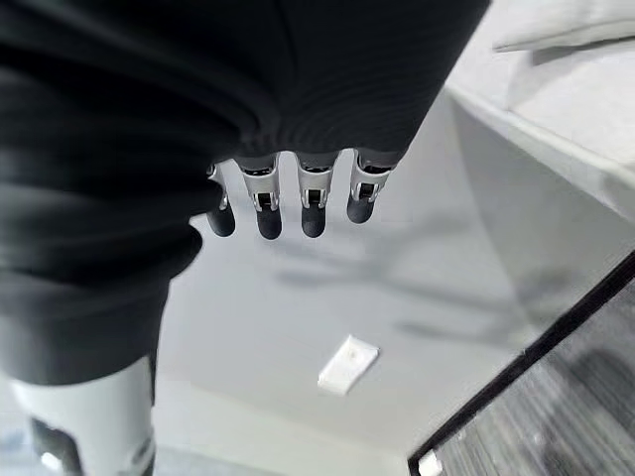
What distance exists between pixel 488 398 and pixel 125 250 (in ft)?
2.971

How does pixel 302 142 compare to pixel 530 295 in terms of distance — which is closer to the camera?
pixel 302 142

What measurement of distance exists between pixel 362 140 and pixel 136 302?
68 mm

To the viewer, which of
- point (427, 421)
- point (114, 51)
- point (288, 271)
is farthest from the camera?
point (427, 421)

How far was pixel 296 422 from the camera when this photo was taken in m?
0.741

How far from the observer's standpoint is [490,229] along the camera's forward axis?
0.532 meters

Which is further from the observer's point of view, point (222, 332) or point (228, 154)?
point (222, 332)

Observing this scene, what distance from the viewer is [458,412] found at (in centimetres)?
80.7

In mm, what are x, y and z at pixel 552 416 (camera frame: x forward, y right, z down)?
(621, 497, 324)

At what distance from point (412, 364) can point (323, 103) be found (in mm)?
750

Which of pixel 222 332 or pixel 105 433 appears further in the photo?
pixel 222 332

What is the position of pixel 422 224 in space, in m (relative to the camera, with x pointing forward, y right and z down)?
(0.533, 0.204, -0.049)

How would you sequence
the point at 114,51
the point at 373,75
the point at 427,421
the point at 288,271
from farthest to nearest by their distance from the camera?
the point at 427,421
the point at 288,271
the point at 373,75
the point at 114,51

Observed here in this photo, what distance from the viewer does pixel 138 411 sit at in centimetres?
8.0

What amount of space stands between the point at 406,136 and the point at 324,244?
0.467 metres

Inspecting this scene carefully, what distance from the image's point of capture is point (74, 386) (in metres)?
0.095

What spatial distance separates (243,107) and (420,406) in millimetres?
913

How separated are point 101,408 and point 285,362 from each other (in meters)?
0.688

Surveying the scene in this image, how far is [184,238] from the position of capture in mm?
66

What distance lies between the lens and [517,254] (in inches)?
21.75

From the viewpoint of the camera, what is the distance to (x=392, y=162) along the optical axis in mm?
113

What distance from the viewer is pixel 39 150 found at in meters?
0.043

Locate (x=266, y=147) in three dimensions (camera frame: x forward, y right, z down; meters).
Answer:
(0.077, -0.009, -0.026)
